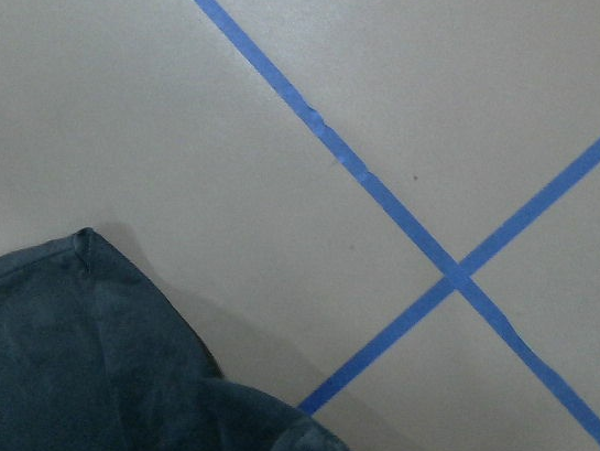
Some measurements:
Q: What distance is the surface at (342, 190) from the camera at? No need to be exact.
A: 31 centimetres
Q: I want to know how far the surface at (97, 325) is from the surface at (342, 190). No need to be exact.
A: 17 centimetres
Q: Range to the surface at (118, 310)? No need to be exact.
A: 31 centimetres
